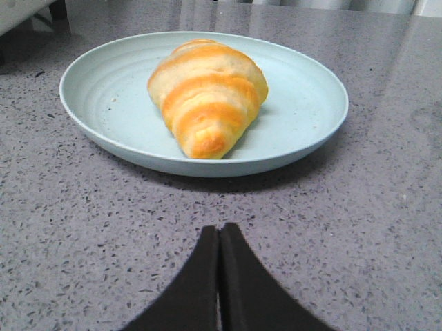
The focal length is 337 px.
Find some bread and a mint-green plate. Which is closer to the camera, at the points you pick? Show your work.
Bread: at (207, 93), depth ~ 21.6 cm
Mint-green plate: at (304, 117), depth ~ 26.1 cm
Depths: 21.6 < 26.1
Closer: bread
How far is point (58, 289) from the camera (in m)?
0.14
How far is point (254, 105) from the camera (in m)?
0.23
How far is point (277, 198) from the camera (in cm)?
19.6
